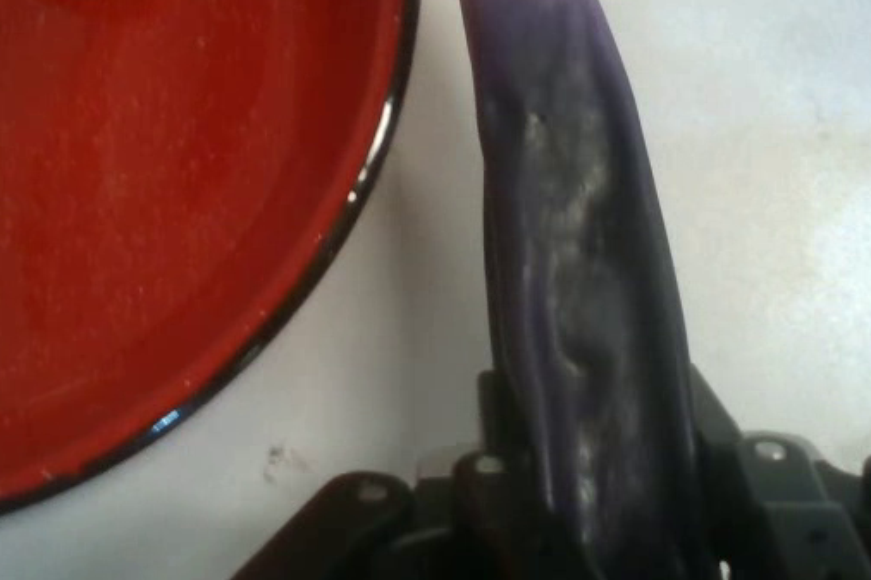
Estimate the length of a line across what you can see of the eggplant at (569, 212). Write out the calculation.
Actual span ~ 2.8 cm
Edges: (486, 224), (659, 201)
Span in the image = sqrt((659 - 486)**2 + (224 - 201)**2) = 175 px
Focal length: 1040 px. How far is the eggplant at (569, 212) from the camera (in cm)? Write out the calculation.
Distance = focal length * actual span / span in the image = 1040 * 2.8 / 175 = 16.6 cm
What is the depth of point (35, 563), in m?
0.239
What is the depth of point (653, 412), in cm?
15.1
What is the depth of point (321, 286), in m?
0.247
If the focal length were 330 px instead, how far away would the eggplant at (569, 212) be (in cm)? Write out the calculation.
Distance = focal length * actual span / span in the image = 330 * 2.8 / 175 = 5.3 cm
